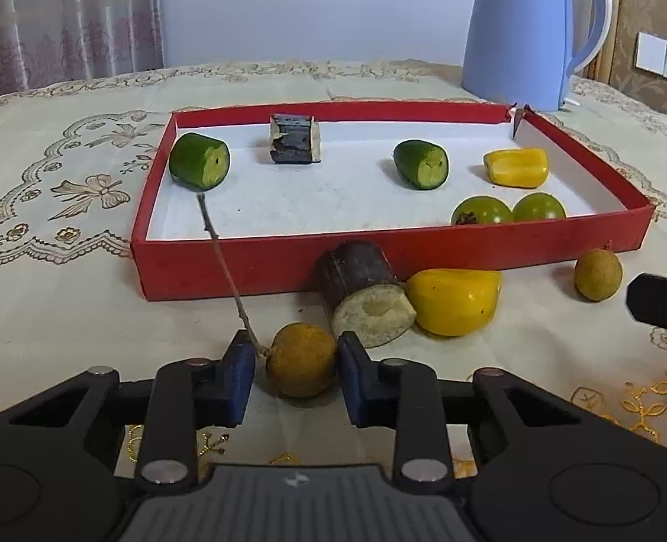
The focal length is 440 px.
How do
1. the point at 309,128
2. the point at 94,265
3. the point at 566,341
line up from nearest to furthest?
the point at 566,341, the point at 94,265, the point at 309,128

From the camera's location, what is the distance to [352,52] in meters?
1.153

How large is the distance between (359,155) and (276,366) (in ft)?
0.764

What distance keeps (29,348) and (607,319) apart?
0.281 metres

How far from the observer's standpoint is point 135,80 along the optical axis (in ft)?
1.767

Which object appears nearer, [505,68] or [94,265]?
[94,265]

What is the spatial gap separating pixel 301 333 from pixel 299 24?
121.1cm

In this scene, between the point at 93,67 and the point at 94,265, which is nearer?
the point at 94,265

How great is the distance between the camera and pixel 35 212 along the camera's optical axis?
0.256 metres

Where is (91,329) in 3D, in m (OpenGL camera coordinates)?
(-0.108, -0.028, -0.178)

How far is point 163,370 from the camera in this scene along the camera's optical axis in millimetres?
93

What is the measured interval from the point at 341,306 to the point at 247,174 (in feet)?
0.549

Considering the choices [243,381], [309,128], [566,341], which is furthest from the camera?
[309,128]

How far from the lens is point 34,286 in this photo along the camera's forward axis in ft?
0.645

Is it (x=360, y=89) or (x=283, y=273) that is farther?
(x=360, y=89)

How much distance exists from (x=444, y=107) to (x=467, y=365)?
0.265 m

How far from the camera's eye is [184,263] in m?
0.185

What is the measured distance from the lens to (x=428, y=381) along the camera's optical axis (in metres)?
0.095

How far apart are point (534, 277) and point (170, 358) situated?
18.8 cm

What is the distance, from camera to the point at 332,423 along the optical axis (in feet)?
0.494

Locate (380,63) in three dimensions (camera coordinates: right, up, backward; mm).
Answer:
(81, 337, -665)

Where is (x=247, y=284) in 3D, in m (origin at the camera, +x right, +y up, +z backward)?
(-0.039, -0.006, -0.199)

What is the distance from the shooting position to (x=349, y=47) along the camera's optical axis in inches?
45.01
